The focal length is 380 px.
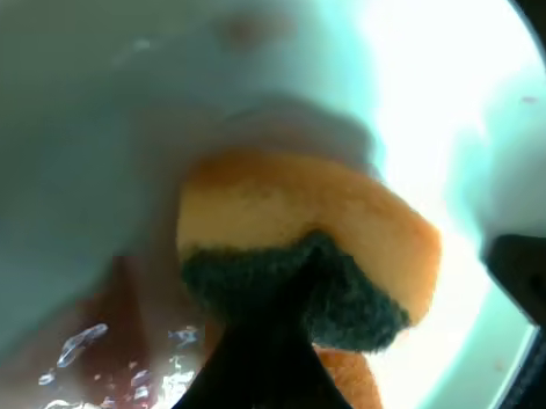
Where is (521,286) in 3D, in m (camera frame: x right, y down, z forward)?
(0.080, 0.027, 0.123)

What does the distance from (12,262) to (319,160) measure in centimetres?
8.6

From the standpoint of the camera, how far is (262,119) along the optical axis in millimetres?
106

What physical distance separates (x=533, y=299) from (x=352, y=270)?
0.063 metres

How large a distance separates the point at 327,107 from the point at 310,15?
1.10 inches

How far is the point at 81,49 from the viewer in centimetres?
8.0

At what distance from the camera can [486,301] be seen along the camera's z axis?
0.525 ft

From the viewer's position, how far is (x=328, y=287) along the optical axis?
102 millimetres

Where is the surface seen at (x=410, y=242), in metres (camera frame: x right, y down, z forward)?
(0.042, 0.012, 0.115)

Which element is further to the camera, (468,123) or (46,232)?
(468,123)

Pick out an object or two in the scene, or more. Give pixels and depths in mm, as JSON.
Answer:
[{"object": "plate", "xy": [53, 159], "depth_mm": 87}, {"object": "sponge", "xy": [307, 234], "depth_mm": 104}]

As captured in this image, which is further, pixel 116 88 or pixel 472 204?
pixel 472 204

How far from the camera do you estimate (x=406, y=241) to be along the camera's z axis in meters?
0.114

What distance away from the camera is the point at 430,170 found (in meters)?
0.121

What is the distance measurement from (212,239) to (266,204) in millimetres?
17

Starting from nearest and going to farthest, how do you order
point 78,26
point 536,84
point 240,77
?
point 78,26 < point 240,77 < point 536,84

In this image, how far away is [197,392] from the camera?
5.9 cm

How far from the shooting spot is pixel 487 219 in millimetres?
134
